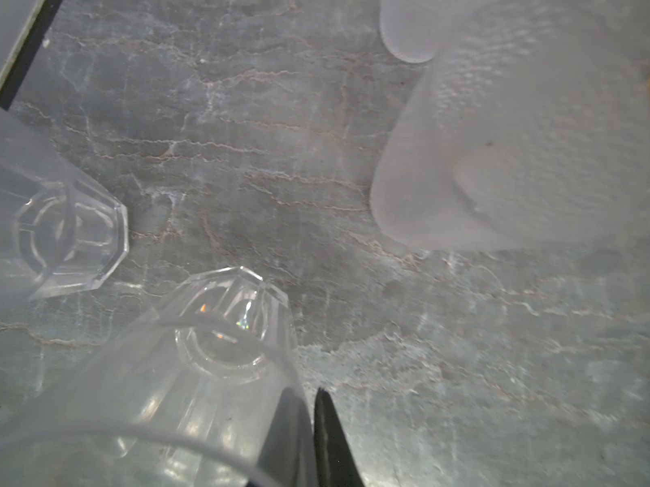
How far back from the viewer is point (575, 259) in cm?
20.0

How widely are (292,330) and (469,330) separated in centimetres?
11.5

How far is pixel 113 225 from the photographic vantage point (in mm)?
159

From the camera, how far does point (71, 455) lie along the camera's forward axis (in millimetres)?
143

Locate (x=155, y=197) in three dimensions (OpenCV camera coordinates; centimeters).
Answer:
(-10.6, -2.7, 16.4)

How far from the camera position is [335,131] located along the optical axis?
186 mm

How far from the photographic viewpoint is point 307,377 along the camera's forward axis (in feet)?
0.543

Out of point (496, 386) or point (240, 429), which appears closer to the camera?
point (240, 429)

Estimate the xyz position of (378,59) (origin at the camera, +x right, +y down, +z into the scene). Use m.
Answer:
(0.037, -0.120, 0.196)

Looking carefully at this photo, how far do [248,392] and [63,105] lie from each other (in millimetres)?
204

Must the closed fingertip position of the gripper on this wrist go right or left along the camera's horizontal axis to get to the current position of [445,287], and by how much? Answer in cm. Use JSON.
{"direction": "right", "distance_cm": 8.6}

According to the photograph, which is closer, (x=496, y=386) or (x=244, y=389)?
(x=244, y=389)

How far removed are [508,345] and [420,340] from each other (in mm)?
60

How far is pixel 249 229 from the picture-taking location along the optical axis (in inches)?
6.72

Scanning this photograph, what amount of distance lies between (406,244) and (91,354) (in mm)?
199

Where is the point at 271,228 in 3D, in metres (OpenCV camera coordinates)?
(-0.034, -0.009, 0.173)

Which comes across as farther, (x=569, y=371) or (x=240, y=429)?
(x=569, y=371)

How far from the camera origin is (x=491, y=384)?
0.595 ft

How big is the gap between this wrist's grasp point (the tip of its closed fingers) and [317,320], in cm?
7.8

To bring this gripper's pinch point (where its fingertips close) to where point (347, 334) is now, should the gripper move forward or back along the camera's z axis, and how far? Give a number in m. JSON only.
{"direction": "forward", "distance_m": 0.079}

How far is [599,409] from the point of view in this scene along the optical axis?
190 millimetres

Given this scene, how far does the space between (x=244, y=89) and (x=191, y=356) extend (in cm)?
16.3

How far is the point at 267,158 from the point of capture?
0.177 meters

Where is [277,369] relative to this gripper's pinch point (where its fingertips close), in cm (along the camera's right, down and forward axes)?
(-2.2, 1.9, 7.0)

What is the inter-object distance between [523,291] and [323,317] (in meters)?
0.135
